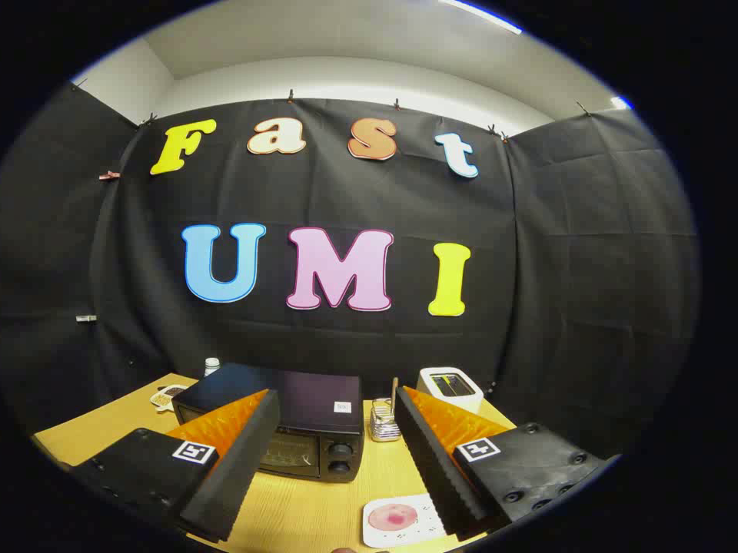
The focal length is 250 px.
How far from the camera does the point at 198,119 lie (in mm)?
767

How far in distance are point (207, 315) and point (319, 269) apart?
0.466 m

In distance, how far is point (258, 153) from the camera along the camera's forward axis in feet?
2.726

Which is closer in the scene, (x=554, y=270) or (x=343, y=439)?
(x=343, y=439)

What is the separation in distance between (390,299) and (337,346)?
272mm

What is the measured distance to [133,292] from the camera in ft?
2.252

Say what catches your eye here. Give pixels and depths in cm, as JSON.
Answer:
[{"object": "square black-and-white marker tag", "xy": [194, 452], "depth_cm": 5.0}]

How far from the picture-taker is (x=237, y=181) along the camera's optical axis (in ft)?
2.668

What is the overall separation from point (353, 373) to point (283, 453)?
58.7 centimetres

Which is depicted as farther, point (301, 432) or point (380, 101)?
point (380, 101)

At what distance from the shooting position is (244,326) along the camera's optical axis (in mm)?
803

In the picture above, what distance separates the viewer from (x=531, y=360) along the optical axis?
883mm

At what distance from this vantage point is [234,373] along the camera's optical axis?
0.460 metres

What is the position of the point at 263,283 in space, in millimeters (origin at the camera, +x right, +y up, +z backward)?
(-367, -27, -825)

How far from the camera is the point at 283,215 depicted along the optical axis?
84.8cm

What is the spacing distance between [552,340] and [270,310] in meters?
1.150

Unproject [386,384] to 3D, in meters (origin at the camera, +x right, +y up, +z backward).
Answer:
(0.076, -0.473, -0.886)
